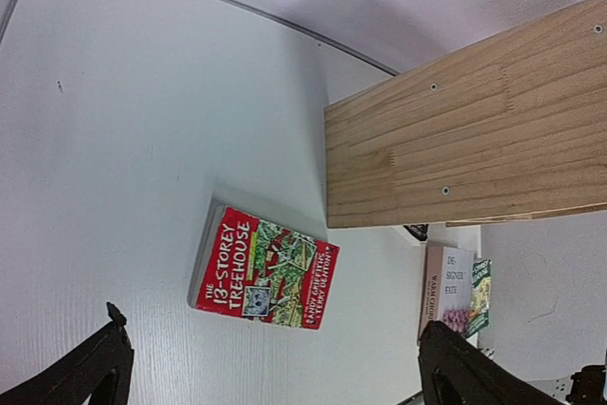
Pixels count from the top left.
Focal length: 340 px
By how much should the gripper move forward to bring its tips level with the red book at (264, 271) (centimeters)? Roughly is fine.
roughly 27 cm
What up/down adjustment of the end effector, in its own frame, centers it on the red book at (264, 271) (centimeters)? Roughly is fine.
down 21 cm
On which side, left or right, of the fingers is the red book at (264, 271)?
left
